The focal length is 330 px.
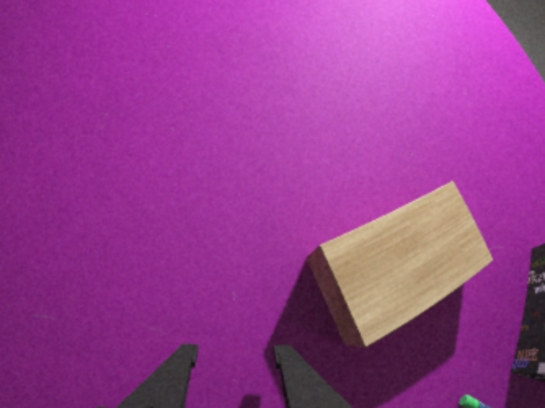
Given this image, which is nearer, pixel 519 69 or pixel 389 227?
pixel 389 227

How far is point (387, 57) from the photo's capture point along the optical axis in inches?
10.83

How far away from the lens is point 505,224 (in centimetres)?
22.8

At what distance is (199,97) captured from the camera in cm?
23.3

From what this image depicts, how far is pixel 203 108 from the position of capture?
22.9cm

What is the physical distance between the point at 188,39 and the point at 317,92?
4.69 inches

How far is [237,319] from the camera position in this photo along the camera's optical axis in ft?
0.597

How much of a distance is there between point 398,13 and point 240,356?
0.359m

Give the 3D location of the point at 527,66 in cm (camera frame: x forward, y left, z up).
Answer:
(32.1, -34.0, 17.0)

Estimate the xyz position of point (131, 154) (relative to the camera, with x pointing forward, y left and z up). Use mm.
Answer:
(210, 95, 33)

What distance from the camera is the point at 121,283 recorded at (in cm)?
17.9

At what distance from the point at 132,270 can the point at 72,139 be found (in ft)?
0.357

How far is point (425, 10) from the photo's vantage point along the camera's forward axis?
1.051ft

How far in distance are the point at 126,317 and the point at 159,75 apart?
179 mm

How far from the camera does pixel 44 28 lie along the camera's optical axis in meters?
0.246

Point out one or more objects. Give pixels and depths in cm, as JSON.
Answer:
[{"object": "block", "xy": [398, 265], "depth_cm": 17.2}]
